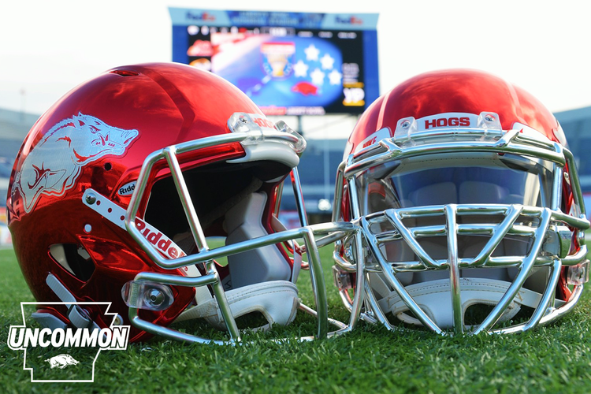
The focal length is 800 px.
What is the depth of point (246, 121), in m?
0.75
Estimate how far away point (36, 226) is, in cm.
75.3
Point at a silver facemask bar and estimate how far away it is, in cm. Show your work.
Position in the image: (225, 250)
Endpoints: (135, 188), (345, 325)
Span in pixels = √((345 − 135)² + (325 − 188)²) = 251 px
Real span ≈ 21.6 cm
Depth = focal length × real span ÷ span in pixels = 800 × 21.6 ÷ 251 = 68.8 cm
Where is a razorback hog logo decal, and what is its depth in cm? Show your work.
Position in the image: (67, 155)
Endpoints: (12, 191), (136, 130)
Span in pixels = √((136 − 12)² + (191 − 130)²) = 138 px
Real span ≈ 12.9 cm
Depth = focal length × real span ÷ span in pixels = 800 × 12.9 ÷ 138 = 74.8 cm
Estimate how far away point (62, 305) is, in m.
0.75
